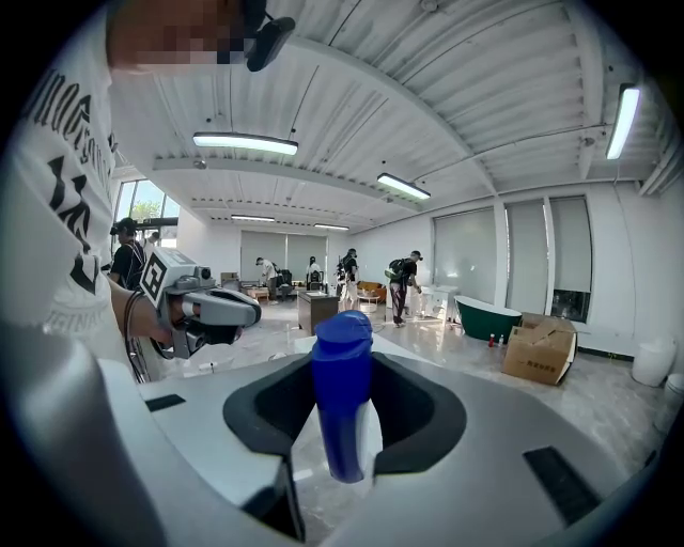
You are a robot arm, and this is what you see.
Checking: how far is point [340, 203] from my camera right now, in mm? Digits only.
4048
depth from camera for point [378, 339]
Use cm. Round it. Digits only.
146
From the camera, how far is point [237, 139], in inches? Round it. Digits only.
47
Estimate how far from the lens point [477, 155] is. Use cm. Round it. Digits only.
145
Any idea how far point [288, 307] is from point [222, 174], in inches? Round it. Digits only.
143
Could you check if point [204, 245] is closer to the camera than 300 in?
Yes
